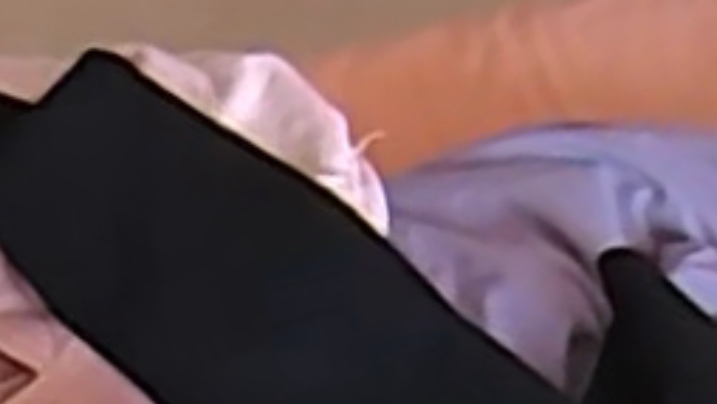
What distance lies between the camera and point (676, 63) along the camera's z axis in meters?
1.27

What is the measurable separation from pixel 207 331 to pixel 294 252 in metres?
0.06

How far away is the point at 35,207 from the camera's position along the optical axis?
0.93m

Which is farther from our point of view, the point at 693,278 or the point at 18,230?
the point at 693,278

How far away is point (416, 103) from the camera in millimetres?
1252

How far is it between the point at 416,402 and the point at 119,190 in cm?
18.7

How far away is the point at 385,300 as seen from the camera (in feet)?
2.98

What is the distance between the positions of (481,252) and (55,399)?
27.4cm

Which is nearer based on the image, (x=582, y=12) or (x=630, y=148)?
(x=630, y=148)

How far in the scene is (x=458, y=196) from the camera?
107.2 centimetres

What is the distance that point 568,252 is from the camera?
3.454 feet

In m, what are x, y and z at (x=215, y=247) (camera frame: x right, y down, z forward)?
(-0.073, 0.023, 0.912)

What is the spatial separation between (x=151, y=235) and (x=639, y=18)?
516 mm

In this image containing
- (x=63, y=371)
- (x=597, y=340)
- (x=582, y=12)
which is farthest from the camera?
(x=582, y=12)

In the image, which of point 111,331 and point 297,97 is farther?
point 297,97

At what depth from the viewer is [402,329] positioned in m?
0.91

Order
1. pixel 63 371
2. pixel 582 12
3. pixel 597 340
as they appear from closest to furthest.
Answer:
1. pixel 63 371
2. pixel 597 340
3. pixel 582 12

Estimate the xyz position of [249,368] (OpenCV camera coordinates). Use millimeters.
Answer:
(-55, 85, 910)

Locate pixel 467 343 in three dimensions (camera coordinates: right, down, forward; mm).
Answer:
(55, 71, 907)

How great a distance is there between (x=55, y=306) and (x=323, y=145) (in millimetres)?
181

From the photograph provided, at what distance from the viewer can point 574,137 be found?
1098mm

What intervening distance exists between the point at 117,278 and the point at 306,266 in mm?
98

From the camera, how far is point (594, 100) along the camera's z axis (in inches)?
49.92
